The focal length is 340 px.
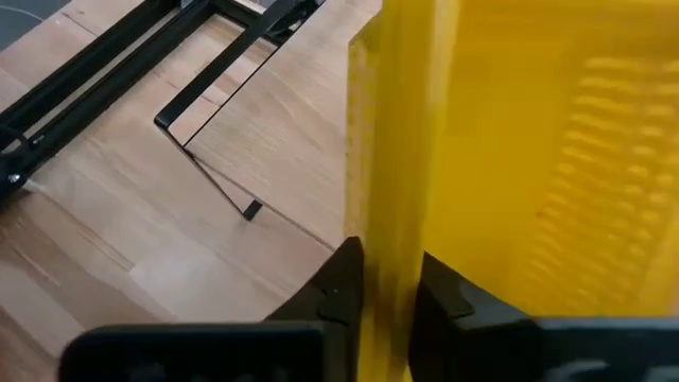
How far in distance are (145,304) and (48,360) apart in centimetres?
9.1

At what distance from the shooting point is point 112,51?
1.382 feet

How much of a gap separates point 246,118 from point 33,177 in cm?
31.3

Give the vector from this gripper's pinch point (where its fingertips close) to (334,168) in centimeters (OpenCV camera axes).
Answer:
(-2.0, -3.4, 10.7)

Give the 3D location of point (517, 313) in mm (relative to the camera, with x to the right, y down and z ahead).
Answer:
(30, 22, 62)

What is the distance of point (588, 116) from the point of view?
168mm

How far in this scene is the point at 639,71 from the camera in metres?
0.15

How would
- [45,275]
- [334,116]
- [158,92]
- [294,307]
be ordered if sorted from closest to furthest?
[294,307]
[334,116]
[45,275]
[158,92]

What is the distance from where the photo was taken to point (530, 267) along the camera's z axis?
204mm

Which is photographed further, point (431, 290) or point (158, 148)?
point (158, 148)

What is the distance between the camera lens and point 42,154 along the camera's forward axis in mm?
376

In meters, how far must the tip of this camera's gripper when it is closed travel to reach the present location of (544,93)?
0.12

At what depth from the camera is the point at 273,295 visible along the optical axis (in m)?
0.33

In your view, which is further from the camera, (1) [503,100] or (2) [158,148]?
(2) [158,148]

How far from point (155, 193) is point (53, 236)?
10.6 cm

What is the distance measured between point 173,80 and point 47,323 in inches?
11.32

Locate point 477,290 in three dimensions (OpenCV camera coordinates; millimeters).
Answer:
(26, 20, 70)

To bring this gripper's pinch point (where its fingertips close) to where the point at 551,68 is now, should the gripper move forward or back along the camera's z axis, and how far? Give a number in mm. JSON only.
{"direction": "forward", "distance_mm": 51}

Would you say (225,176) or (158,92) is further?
(158,92)

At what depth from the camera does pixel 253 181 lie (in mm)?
214

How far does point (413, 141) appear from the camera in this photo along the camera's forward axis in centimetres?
6.8

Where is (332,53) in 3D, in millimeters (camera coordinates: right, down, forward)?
(-13, -102, 251)

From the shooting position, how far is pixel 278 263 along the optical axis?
33.9cm

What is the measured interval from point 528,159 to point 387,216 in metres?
0.14

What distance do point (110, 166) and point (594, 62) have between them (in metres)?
0.44

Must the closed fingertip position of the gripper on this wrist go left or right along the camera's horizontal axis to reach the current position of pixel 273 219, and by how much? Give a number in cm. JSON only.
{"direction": "left", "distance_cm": 9.0}

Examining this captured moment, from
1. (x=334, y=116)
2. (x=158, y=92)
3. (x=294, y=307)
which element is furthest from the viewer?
(x=158, y=92)
